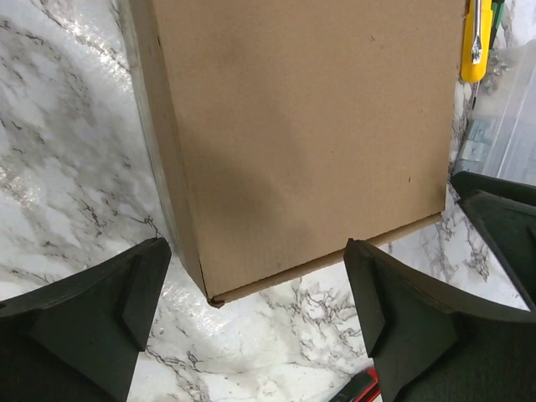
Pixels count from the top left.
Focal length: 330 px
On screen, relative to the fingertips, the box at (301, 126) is higher.
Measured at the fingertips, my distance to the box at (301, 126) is 65 mm.
